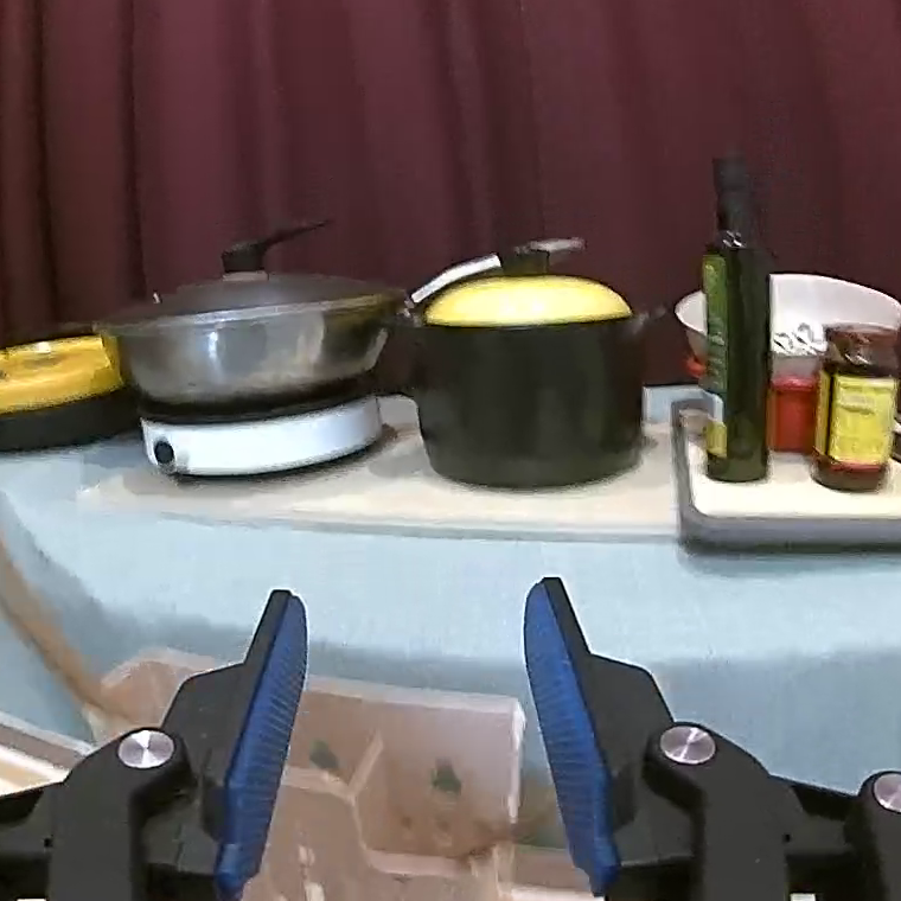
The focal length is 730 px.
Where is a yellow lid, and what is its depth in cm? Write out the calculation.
Pixel: (486, 301)
Opposite edges: (431, 305), (620, 295)
Size in the image = √((620 − 431)² + (305 − 295)²) = 189 px
True size ≈ 16.9 cm
Distance from the camera = focal length × true size ÷ size in the image = 730 × 16.9 ÷ 189 = 65.3 cm
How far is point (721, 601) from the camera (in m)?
0.455
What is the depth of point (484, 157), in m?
0.980
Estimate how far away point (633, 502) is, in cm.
58.1
